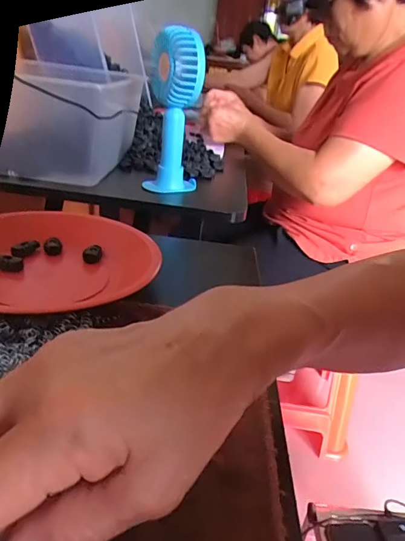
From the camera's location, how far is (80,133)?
22.18 inches

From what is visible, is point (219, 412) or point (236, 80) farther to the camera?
point (236, 80)

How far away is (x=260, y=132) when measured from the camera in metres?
0.883

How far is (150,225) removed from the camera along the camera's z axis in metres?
0.621

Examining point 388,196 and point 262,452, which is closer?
point 262,452

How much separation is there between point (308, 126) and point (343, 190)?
0.948 ft

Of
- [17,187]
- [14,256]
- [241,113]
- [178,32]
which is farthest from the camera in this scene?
[241,113]

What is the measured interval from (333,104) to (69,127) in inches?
23.57

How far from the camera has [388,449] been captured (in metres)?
1.064

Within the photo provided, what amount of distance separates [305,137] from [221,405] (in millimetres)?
991

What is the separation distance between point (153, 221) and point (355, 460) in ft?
2.879

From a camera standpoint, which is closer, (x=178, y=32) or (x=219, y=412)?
(x=219, y=412)

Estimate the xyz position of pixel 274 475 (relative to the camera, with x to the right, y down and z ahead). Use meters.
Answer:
(0.038, 0.108, 0.220)

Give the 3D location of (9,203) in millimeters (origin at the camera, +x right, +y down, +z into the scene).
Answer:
(-269, -93, 585)

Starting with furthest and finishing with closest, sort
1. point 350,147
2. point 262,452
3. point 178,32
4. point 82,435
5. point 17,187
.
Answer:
point 350,147
point 17,187
point 178,32
point 262,452
point 82,435

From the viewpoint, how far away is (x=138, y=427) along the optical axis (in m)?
0.140

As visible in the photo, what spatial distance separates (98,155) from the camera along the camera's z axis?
0.628m

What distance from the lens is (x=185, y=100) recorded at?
1.930 ft

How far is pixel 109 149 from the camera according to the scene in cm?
65.8

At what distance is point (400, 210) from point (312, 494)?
784mm

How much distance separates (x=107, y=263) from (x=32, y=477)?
276 mm

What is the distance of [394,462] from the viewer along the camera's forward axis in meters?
1.077

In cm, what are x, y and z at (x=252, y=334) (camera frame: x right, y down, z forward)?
(2.1, 2.7, 17.8)
